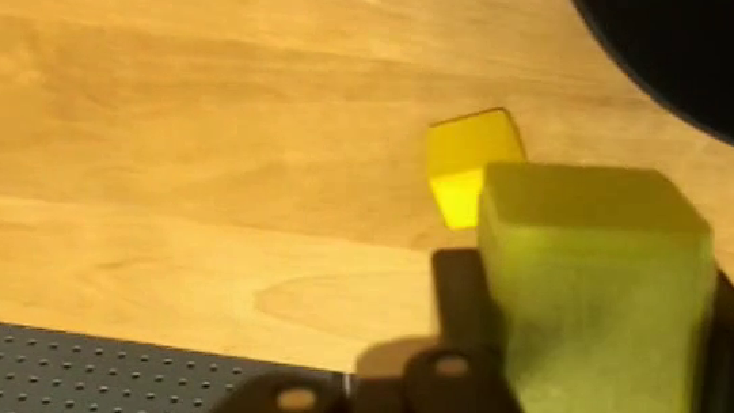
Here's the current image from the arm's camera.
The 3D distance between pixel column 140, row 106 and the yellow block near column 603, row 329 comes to 25.4 cm.
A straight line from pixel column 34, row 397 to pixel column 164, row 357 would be 12.6 cm long.
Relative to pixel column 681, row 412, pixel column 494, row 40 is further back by 17.4 cm.
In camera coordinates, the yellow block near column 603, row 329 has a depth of 14.0 cm.
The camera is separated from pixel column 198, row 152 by 36.5 cm.
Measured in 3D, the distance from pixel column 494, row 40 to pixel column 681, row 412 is 19.2 cm.
